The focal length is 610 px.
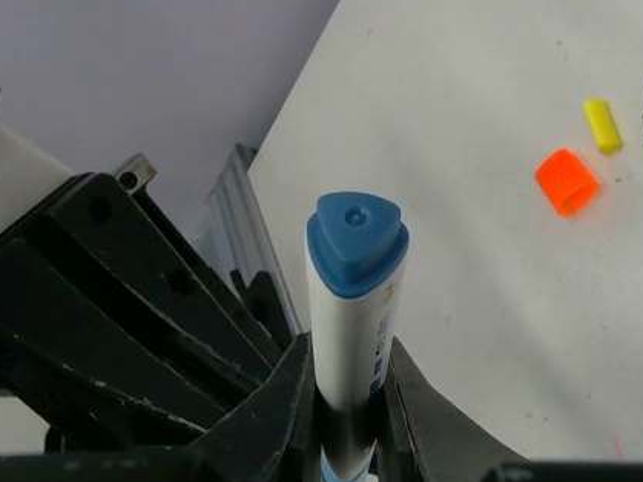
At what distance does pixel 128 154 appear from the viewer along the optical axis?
2.328 ft

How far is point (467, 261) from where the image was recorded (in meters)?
0.395

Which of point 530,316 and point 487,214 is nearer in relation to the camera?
point 530,316

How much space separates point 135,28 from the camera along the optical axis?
0.607 meters

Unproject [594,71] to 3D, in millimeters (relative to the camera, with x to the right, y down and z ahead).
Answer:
(157, -97, 333)

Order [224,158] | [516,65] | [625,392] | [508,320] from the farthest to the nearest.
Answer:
[224,158]
[516,65]
[508,320]
[625,392]

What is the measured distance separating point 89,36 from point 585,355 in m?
0.537

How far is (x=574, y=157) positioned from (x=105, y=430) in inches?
10.65

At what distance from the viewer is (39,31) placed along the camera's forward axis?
1.918ft

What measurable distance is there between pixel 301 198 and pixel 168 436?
0.433m

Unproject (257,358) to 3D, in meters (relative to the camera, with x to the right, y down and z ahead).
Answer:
(-0.018, 0.034, 0.178)

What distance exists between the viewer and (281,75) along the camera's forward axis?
0.690 metres

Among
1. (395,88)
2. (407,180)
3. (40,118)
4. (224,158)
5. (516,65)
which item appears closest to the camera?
(516,65)

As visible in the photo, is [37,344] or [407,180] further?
[407,180]

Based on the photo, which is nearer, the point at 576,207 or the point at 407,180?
the point at 576,207

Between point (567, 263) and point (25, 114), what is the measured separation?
561mm

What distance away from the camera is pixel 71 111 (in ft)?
2.138

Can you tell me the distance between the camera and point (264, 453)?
74 millimetres

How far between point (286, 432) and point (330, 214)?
0.030 m

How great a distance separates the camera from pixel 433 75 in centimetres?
45.6

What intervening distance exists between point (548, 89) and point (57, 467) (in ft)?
1.226

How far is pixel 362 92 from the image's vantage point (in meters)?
0.536

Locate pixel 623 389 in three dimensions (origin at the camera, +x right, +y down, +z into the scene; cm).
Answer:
(15.0, 7.3, 29.2)
